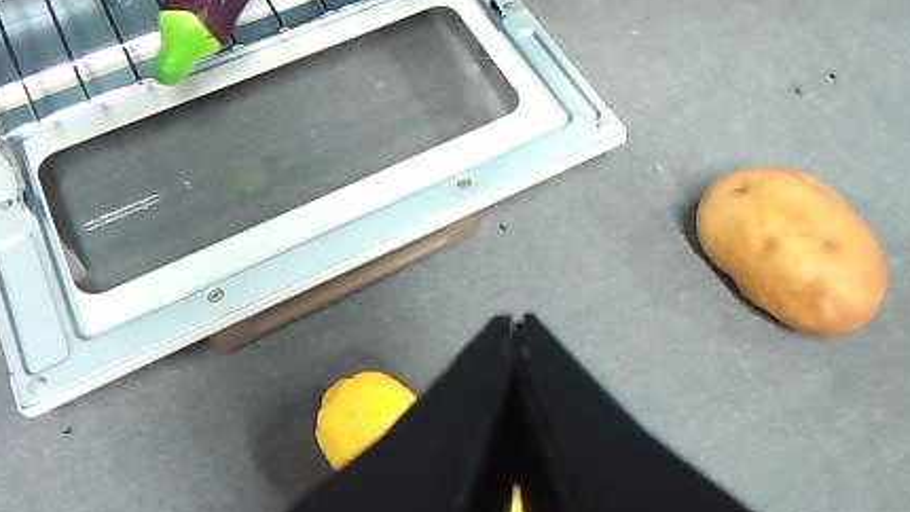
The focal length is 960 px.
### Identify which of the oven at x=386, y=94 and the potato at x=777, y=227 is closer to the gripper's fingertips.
The potato.

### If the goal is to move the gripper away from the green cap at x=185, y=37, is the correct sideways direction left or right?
Right.

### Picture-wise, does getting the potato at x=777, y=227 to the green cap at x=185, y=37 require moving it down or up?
Up.

